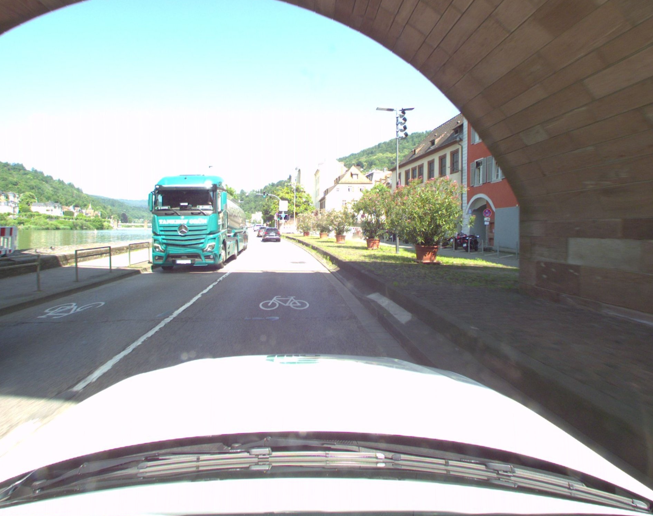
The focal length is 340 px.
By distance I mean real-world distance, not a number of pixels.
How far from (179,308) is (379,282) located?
13.6 ft

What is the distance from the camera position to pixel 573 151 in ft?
14.9

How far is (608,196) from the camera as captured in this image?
4.49 m

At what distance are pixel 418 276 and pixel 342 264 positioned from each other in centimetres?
384

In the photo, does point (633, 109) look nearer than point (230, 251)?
Yes

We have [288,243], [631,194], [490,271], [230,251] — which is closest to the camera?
[631,194]

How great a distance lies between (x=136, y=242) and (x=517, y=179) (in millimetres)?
21767

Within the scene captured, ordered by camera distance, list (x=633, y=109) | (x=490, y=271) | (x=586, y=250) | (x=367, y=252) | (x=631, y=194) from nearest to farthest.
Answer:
(x=633, y=109)
(x=631, y=194)
(x=586, y=250)
(x=490, y=271)
(x=367, y=252)

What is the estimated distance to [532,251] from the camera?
19.4ft

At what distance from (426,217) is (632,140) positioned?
7220 millimetres

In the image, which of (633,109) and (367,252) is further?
(367,252)

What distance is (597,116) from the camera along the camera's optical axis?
13.0 ft

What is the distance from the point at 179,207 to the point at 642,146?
42.4ft

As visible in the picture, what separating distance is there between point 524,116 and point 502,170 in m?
1.24

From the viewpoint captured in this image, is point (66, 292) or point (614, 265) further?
point (66, 292)

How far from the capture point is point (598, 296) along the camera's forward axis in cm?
478

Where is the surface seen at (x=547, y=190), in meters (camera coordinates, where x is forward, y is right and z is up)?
(5.31, 3.21, 1.01)

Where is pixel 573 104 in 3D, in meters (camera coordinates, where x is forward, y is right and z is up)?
(4.13, 2.83, 1.78)

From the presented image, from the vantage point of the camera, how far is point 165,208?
11.6 meters

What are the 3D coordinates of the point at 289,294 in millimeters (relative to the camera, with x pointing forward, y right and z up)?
(7876, -918, -825)

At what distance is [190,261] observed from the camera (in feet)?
38.7

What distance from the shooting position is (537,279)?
5.82 m

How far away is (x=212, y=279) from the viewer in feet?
33.8
